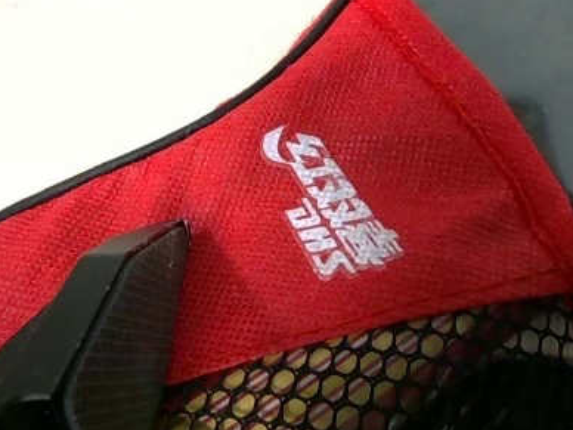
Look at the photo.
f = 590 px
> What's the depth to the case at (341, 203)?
10.5 cm
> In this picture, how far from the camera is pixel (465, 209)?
9.8 cm
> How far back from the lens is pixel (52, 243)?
11.2 cm
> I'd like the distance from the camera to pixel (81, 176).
12.1 cm
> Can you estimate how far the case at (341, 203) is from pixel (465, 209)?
2.2 cm
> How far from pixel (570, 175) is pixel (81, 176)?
9.7 cm
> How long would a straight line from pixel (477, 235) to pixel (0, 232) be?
8.9 cm
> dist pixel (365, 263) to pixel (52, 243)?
5.9 cm
